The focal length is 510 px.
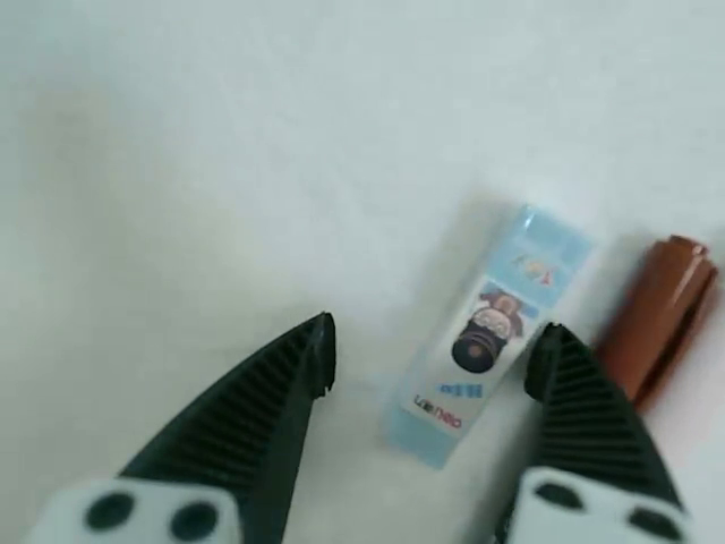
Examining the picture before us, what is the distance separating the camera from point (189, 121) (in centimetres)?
15.0

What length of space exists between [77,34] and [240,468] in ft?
0.451

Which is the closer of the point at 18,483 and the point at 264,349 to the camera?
the point at 264,349

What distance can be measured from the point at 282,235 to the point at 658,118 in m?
0.106

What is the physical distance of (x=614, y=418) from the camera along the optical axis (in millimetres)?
95

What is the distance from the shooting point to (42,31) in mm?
152

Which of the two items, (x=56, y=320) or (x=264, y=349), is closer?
(x=264, y=349)

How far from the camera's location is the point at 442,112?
5.51 inches

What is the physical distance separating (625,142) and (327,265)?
87 mm

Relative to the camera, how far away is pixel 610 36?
0.133 m

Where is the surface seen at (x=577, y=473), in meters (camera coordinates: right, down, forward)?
(0.034, 0.033, 0.085)

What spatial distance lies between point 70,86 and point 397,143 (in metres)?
0.099

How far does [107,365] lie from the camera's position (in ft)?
0.533

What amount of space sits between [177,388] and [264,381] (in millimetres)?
67

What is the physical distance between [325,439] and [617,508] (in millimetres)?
97

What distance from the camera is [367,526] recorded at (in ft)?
0.512

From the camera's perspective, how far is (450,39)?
0.137 m

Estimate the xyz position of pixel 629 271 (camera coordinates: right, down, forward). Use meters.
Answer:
(0.069, 0.000, 0.138)

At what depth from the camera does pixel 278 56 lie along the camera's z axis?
143 mm

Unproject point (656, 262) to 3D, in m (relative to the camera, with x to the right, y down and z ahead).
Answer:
(0.072, -0.003, 0.131)
